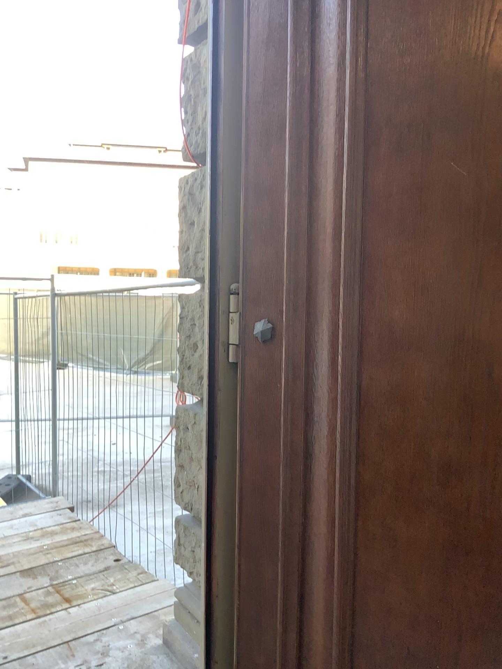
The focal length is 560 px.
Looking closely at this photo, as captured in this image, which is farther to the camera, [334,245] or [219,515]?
[219,515]

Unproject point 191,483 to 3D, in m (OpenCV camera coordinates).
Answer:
(-0.25, 0.67, 2.40)

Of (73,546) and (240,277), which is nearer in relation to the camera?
(240,277)

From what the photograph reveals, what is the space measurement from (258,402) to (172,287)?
1.08 m

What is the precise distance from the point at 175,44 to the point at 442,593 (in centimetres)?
228

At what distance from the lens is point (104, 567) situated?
3.29 meters

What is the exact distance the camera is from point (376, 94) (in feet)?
4.52

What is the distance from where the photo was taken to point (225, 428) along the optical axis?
165 centimetres

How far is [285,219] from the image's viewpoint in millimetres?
1508

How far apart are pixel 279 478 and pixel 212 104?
110 cm

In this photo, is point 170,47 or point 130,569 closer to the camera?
point 170,47

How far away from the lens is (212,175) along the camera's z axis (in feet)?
5.50

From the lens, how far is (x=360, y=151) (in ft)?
4.60

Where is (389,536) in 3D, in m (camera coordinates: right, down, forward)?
(0.35, 0.52, 1.39)

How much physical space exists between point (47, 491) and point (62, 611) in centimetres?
185

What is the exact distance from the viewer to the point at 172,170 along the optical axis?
2.47 metres

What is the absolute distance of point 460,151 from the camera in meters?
1.29

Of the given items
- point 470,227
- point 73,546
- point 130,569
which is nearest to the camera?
point 470,227

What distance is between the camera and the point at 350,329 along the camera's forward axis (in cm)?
143

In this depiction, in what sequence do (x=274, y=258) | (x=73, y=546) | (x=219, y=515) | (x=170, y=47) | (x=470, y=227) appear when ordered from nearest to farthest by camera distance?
(x=470, y=227), (x=274, y=258), (x=219, y=515), (x=170, y=47), (x=73, y=546)

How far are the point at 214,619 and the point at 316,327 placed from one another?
0.95 meters

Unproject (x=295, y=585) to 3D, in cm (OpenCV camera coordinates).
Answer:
(12, 70, 152)

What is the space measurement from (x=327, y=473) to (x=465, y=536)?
352 millimetres
